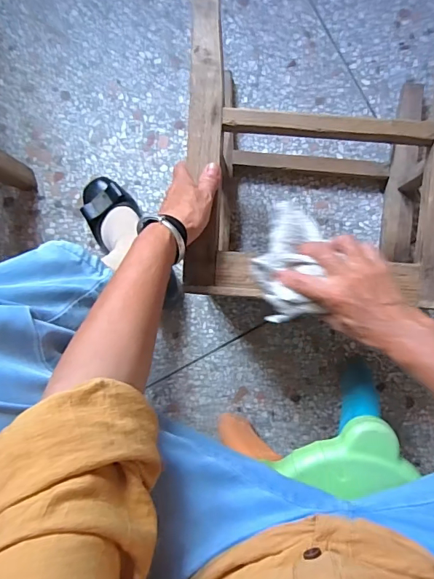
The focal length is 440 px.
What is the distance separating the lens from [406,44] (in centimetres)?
67.2

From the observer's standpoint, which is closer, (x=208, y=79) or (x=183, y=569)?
(x=183, y=569)

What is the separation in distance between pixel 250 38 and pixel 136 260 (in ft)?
1.67

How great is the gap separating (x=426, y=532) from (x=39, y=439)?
32.1 cm

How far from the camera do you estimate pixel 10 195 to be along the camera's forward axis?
0.74 meters

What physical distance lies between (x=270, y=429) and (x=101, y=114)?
579 millimetres

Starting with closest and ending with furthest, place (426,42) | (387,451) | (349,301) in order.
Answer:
(349,301)
(387,451)
(426,42)

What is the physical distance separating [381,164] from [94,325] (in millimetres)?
515

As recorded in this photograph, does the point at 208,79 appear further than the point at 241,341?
No

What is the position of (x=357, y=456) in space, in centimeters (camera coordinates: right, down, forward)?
(15.0, 17.5, 45.9)

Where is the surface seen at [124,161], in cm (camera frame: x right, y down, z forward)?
(-14.8, -20.9, 72.0)

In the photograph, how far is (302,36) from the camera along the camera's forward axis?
0.69 m

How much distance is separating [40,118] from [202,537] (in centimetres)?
67.1

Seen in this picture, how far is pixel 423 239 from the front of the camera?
0.48 meters

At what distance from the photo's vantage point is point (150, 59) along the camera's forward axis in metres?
0.71

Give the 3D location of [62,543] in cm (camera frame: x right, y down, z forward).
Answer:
(-7.6, 12.6, 23.1)

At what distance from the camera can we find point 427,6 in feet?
2.18

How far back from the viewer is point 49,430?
0.27 metres

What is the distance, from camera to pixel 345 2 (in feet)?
2.23

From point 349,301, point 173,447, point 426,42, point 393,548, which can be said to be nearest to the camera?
point 393,548

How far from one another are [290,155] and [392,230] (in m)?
0.20

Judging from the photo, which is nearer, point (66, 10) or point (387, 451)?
point (387, 451)

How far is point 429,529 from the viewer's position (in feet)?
1.21
